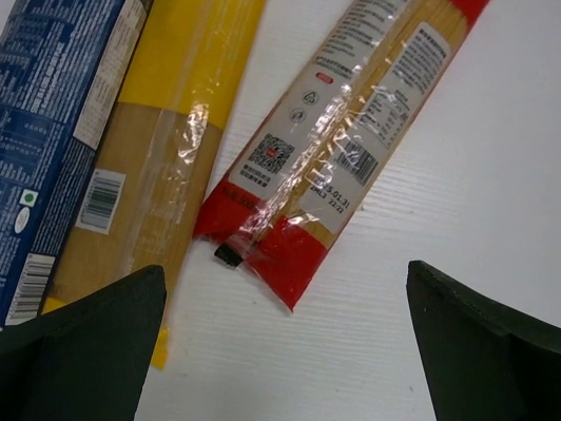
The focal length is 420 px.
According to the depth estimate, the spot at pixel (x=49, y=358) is 8.2 cm from the camera.
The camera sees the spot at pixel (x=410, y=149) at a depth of 30.5 cm.
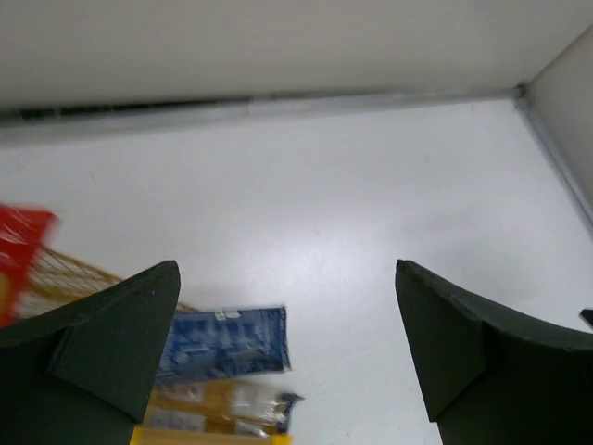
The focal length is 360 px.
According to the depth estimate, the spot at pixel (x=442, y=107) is 68.5 cm from the camera.
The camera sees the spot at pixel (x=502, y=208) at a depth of 62.6 cm.
